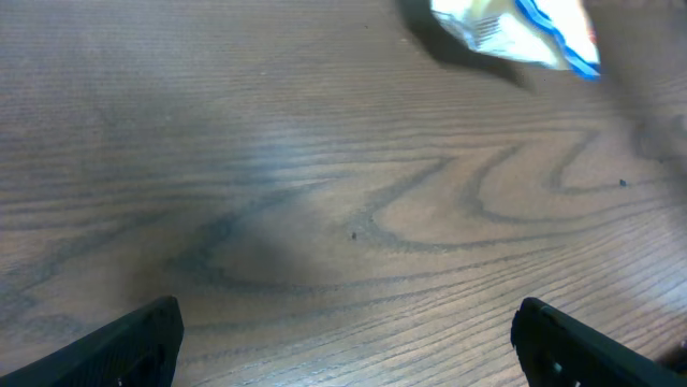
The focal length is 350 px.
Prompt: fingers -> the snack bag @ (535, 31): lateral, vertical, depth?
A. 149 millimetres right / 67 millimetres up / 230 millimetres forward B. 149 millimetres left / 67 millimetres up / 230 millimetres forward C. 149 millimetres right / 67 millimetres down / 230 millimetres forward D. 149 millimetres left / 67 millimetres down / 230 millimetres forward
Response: A.

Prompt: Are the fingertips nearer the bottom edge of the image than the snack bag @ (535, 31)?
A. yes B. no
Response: A.

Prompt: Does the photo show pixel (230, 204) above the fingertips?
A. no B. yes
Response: B.

